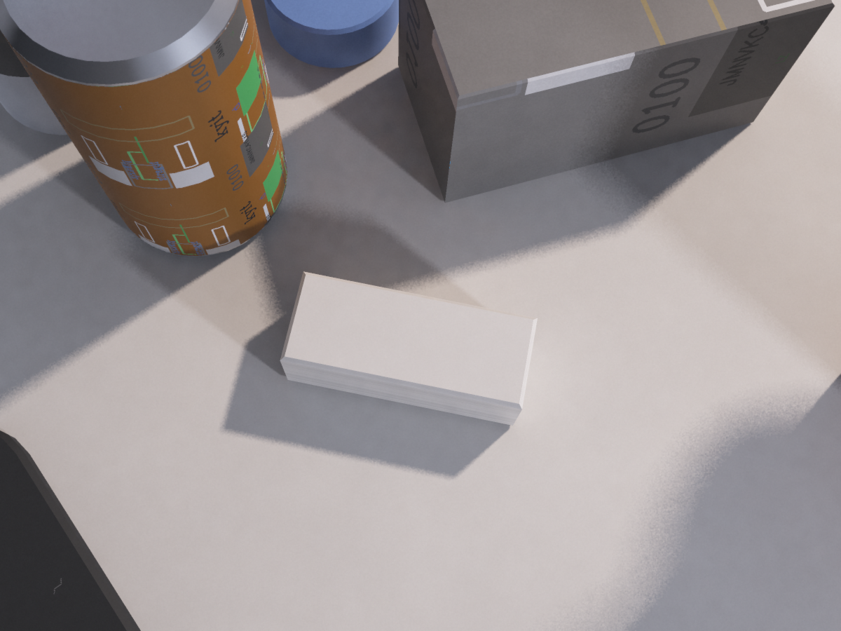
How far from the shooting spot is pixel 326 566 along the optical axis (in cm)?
31.4

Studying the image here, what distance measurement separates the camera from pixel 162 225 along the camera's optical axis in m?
0.319

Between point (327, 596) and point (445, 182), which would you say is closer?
point (327, 596)

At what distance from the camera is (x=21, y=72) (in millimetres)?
324

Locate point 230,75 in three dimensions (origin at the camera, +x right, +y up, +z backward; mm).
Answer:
(-53, 67, -261)

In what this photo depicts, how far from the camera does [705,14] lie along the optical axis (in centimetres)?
30.1

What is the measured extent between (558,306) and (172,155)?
151 millimetres

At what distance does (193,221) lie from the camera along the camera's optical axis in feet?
1.039

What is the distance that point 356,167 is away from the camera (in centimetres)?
36.3

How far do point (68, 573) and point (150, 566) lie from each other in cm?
2.6

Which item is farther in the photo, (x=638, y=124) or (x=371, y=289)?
(x=638, y=124)

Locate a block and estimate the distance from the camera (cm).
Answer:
[409, 348], 31.1 cm

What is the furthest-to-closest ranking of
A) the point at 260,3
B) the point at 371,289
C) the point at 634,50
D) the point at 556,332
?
the point at 260,3, the point at 556,332, the point at 371,289, the point at 634,50

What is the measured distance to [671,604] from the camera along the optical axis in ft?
1.029

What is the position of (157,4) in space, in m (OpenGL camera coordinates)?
(-0.068, 0.080, -0.241)

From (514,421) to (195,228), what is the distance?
129mm

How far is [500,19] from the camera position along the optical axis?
29.9 cm

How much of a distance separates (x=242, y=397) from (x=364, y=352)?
53mm
